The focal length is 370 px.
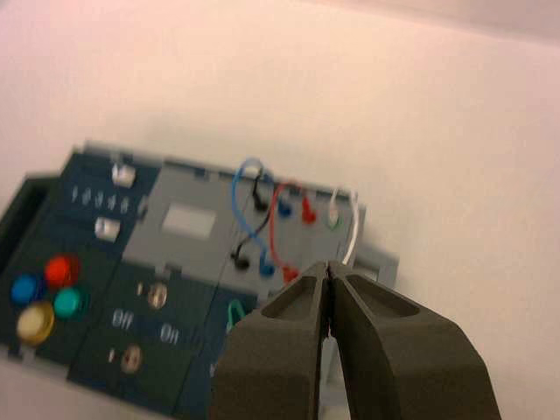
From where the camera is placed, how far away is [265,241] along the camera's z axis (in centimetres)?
33.5

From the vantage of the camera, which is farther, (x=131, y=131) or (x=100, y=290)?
(x=131, y=131)

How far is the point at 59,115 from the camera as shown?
21.82 inches

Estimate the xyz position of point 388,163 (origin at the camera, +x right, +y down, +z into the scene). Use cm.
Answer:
(13.0, -5.6, 43.4)

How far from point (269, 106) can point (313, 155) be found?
0.323 feet

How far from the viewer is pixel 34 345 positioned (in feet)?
1.102

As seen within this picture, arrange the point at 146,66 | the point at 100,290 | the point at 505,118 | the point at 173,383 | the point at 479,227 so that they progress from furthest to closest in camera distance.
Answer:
the point at 146,66
the point at 505,118
the point at 479,227
the point at 100,290
the point at 173,383

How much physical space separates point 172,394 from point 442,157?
0.367 m

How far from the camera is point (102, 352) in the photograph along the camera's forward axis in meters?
0.322

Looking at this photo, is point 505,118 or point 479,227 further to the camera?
point 505,118

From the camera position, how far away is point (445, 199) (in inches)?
15.88

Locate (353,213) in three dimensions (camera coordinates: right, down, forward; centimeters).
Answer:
(6.6, 0.3, 32.6)

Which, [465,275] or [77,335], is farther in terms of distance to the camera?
[465,275]

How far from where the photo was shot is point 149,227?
0.361m

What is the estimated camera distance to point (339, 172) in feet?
1.443

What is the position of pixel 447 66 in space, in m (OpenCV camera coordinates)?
(0.223, -0.191, 0.476)

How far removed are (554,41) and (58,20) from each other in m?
0.761

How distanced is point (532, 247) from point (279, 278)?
0.267 meters

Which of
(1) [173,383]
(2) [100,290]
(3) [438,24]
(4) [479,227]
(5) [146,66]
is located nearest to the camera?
(1) [173,383]

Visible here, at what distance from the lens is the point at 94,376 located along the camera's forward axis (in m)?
0.316

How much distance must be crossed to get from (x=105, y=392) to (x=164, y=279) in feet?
0.321

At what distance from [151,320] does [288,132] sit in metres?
0.273

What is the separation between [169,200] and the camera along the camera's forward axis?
369mm
